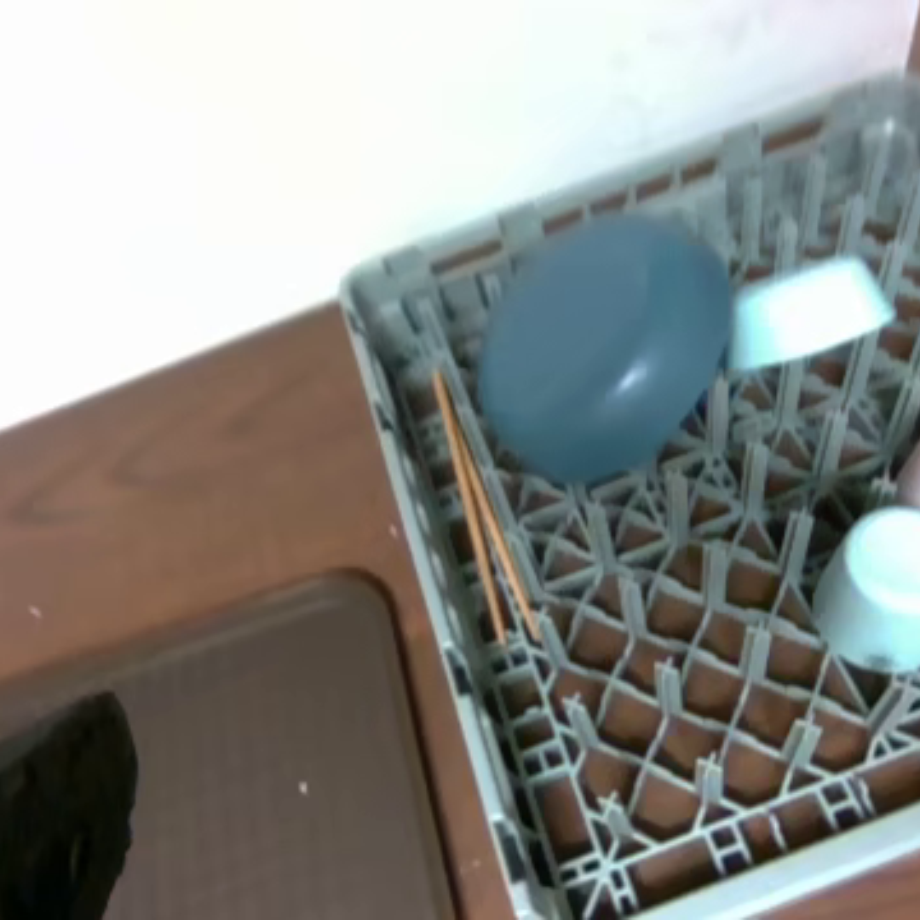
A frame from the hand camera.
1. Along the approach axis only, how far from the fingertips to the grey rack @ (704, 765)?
Close to 27.2 cm.
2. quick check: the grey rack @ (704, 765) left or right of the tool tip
I'd say right.
